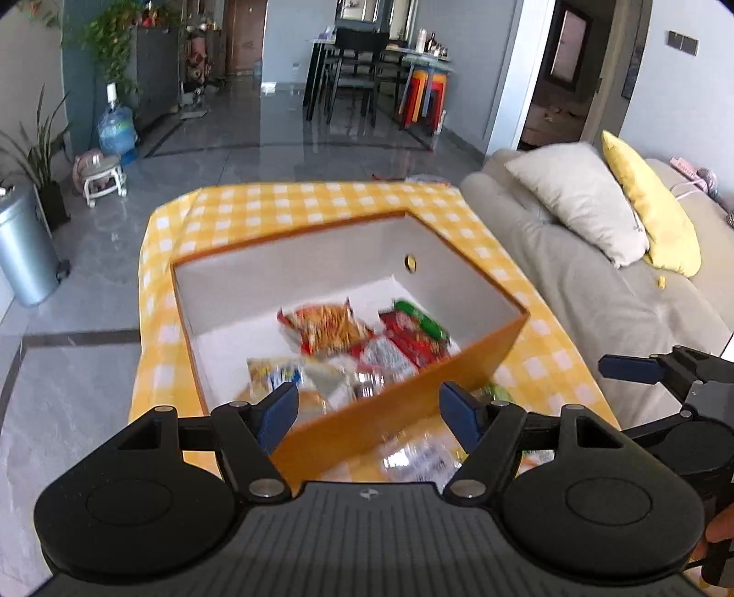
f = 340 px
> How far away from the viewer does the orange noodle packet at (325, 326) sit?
36.0 cm.
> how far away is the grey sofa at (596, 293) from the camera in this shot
60.4 cm.
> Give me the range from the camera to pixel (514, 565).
3.9 cm.
